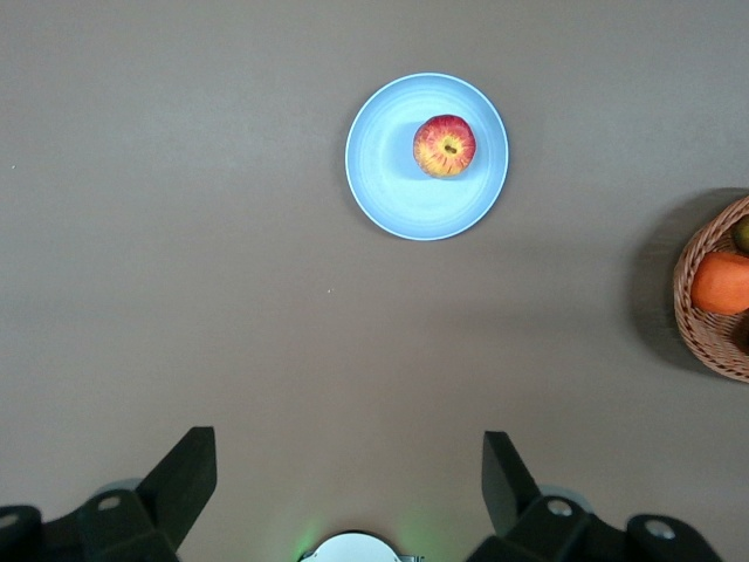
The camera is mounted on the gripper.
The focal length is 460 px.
Give the lateral move that would center the gripper on the apple. Report lengths in inches. No need to be exact. Just the number. Use signs: + is left. Answer: -3
What distance is the apple from the camera at in inches? No need to be exact. Just the number. Answer: 20
wrist cam: the apple above or below the jaws' center line, how far
Report lengths in inches. No need to be exact. Just the number. Count up as positive. Answer: 8
